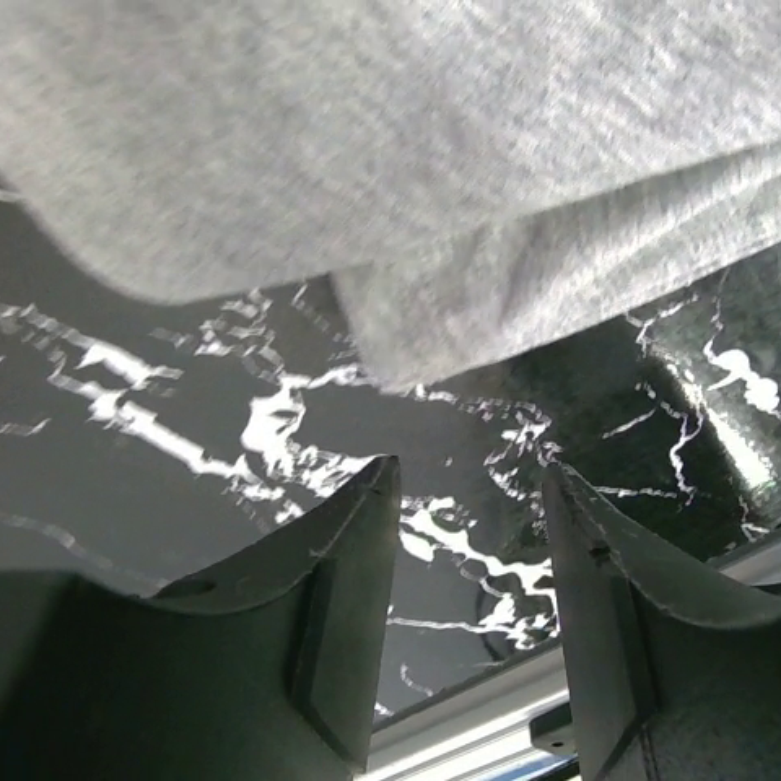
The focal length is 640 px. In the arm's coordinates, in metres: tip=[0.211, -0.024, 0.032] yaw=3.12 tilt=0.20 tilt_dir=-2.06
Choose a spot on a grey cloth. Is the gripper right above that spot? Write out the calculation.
Grey cloth: at (173, 109)
Where the gripper would land: (464, 405)
Error right in the image ≈ -0.052 m
Error up in the image ≈ 0.078 m
Image right, in the arm's axes = (cos(yaw), sin(yaw)) = (cos(3.12), sin(3.12)) = (-1.000, 0.022)
Image up, in the arm's axes = (-sin(yaw), cos(yaw)) = (-0.022, -1.000)
Move = error right × image right + error up × image up = -0.052 × (-1.000, 0.022) + 0.078 × (-0.022, -1.000) = (0.050, -0.079) m
Goal = tip + move = (0.211, -0.024) + (0.050, -0.079) = (0.261, -0.103) m
Distance to move = √(0.050² + (-0.079)²) = 0.093 m
Lined up (within 0.02 m)? 0.093 ≥ 0.02, so no
